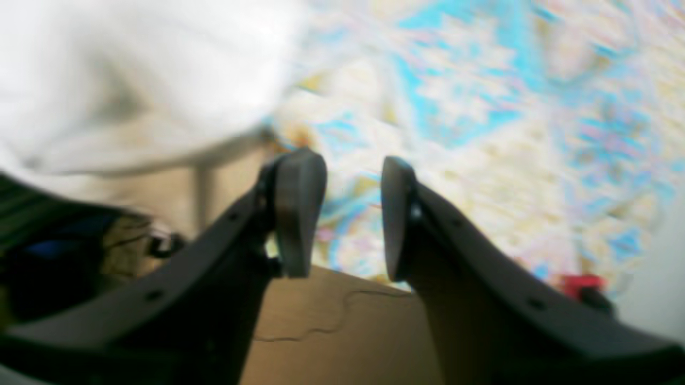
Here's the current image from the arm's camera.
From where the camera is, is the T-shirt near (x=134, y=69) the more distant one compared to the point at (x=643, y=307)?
nope

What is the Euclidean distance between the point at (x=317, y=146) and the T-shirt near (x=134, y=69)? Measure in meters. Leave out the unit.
0.111

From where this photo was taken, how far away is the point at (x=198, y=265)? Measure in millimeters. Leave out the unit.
66

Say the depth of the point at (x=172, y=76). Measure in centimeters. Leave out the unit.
16.6

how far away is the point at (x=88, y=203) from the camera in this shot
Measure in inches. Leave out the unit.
7.2

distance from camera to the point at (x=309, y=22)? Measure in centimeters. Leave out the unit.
16.8

